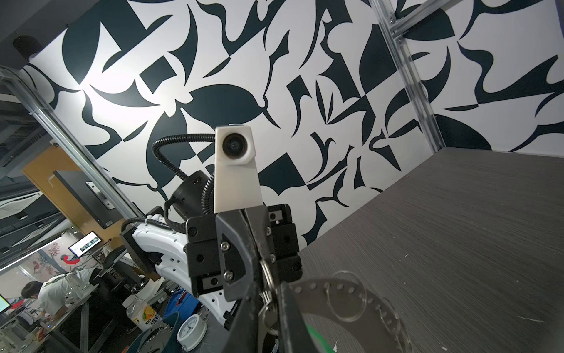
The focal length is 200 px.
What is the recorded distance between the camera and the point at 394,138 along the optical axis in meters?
0.72

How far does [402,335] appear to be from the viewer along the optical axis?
0.359 feet

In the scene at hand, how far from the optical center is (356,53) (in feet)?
2.14

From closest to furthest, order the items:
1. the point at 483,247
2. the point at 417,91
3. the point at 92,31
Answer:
1. the point at 483,247
2. the point at 92,31
3. the point at 417,91

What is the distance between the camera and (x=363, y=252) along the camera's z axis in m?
0.53

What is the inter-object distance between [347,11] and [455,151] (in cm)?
54.2

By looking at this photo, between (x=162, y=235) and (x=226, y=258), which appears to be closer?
(x=226, y=258)

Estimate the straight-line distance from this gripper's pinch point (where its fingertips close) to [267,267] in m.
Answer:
0.01

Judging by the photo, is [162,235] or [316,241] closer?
[162,235]

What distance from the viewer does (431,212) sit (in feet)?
1.65

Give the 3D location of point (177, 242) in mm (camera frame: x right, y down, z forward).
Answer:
(-163, 107, 355)

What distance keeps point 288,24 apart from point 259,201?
643 mm

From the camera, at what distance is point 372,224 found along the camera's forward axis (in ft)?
1.94

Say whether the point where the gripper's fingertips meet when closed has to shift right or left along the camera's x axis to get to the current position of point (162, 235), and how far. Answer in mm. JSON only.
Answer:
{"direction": "left", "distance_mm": 201}

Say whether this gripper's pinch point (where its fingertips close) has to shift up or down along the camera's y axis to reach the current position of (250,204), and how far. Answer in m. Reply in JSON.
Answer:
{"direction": "up", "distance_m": 0.028}

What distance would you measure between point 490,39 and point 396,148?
0.34 metres

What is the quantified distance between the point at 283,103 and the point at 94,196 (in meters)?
0.71

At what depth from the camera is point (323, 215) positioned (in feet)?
2.51

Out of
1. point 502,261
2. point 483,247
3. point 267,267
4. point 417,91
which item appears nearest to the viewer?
point 267,267

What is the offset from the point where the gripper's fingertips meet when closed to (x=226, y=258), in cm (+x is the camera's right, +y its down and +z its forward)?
(-3.2, 0.8, 6.1)

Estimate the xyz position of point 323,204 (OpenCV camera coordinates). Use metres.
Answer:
(0.210, 0.094, 0.756)

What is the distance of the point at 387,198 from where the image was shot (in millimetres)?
643

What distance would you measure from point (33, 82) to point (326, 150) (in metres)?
0.94

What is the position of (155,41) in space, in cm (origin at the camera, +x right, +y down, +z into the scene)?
(-33.9, -38.5, 59.3)

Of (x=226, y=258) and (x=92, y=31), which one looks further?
(x=92, y=31)

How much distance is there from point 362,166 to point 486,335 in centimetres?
51.7

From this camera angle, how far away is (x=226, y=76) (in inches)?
24.85
